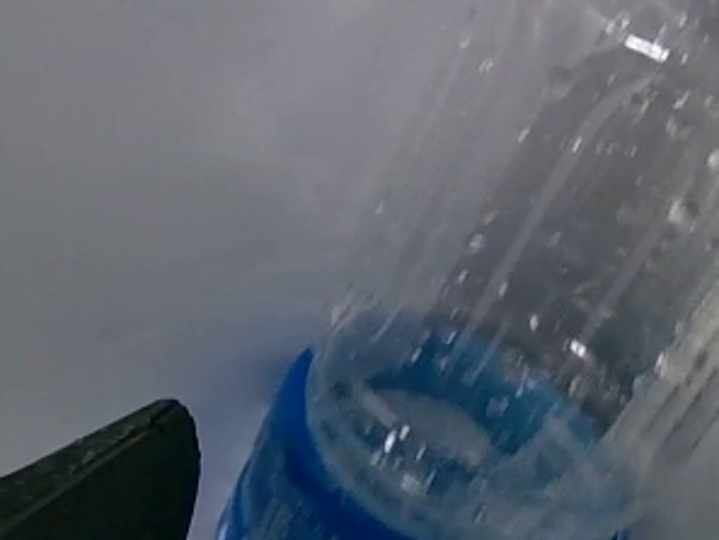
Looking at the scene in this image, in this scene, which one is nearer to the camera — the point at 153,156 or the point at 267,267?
the point at 153,156

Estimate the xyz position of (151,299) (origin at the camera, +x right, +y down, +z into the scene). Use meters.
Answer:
(-0.032, 0.005, 0.156)

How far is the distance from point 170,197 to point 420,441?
5.2 cm

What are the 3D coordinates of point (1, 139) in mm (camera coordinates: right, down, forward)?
(-45, -16, 128)

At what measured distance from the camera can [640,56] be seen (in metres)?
0.147

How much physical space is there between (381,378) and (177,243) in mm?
38

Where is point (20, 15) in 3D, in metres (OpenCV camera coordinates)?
(-0.039, -0.030, 0.119)

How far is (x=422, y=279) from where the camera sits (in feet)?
0.546

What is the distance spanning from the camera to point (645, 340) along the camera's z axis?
0.155 meters

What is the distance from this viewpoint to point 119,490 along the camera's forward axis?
0.124m

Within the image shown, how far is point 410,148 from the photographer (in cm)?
16.1

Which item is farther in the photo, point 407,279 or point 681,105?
point 407,279

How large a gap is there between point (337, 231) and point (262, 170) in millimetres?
21

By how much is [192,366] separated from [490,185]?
61 mm

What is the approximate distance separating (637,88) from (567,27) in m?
0.015

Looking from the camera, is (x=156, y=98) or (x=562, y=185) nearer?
(x=156, y=98)

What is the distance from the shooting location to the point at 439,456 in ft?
0.471

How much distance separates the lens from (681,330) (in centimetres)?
15.4

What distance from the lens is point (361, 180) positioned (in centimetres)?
16.0

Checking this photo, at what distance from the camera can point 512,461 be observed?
0.145 meters

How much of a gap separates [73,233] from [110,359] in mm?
27
